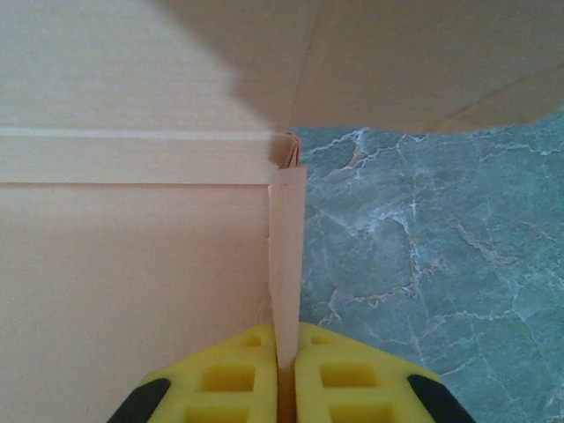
Depth to the spot at (369, 223), please.
A. 20.1 centimeters B. 33.0 centimeters C. 7.4 centimeters D. 12.2 centimeters
Answer: D. 12.2 centimeters
What distance separates the spot at (144, 263) from the camera?
A. 37.0 centimeters B. 10.6 centimeters C. 16.1 centimeters D. 24.4 centimeters
Answer: B. 10.6 centimeters
How far from the camera would you say the spot at (211, 22) is?
A. 17.8 centimeters B. 10.9 centimeters C. 29.1 centimeters D. 47.7 centimeters
Answer: B. 10.9 centimeters
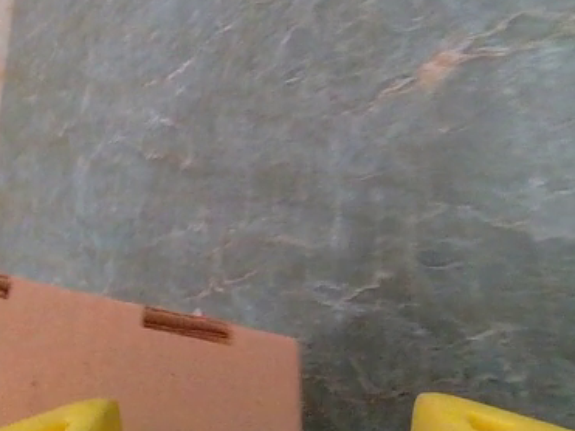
Depth to the spot at (450, 90), please.
A. 19.2 centimeters B. 67.9 centimeters C. 36.1 centimeters D. 10.3 centimeters
Answer: A. 19.2 centimeters
What distance separates the spot at (197, 380) from the camera?
A. 8.1 centimeters B. 12.0 centimeters
Answer: B. 12.0 centimeters
How far from the camera would you say the spot at (261, 149) is?
A. 14.1 centimeters B. 26.8 centimeters
Answer: B. 26.8 centimeters
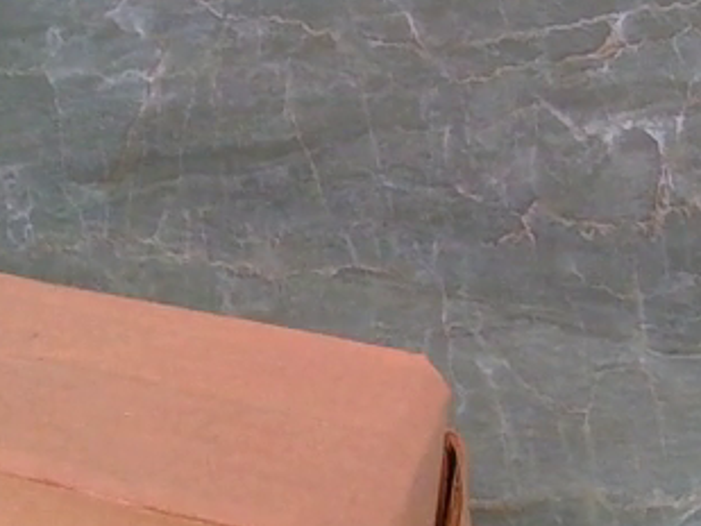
Depth to the spot at (572, 434), please.
A. 11.7 centimeters B. 19.7 centimeters C. 33.2 centimeters
Answer: B. 19.7 centimeters
What distance separates the spot at (19, 370) from the camera?
A. 5.0 centimeters B. 46.7 centimeters C. 10.5 centimeters D. 22.2 centimeters
Answer: C. 10.5 centimeters
How far from the camera would you say the spot at (69, 23) is?
A. 37.6 centimeters B. 55.5 centimeters C. 81.7 centimeters D. 25.6 centimeters
Answer: D. 25.6 centimeters
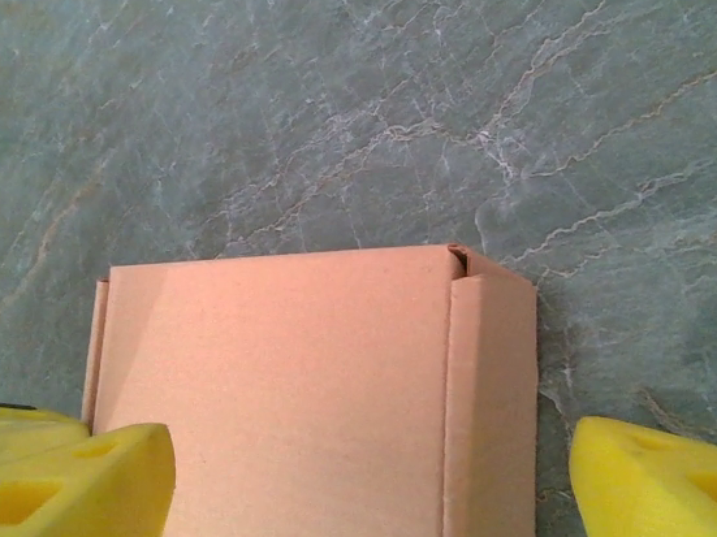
Depth to the spot at (24, 330), please.
A. 16.5 centimeters B. 62.9 centimeters C. 32.2 centimeters
Answer: C. 32.2 centimeters
What distance separates the spot at (456, 481) from the camera?
A. 3.6 centimeters B. 9.8 centimeters C. 6.0 centimeters
Answer: B. 9.8 centimeters
How far from the camera would you say the spot at (639, 92) is?
A. 12.5 centimeters B. 28.2 centimeters C. 8.3 centimeters D. 18.8 centimeters
Answer: A. 12.5 centimeters
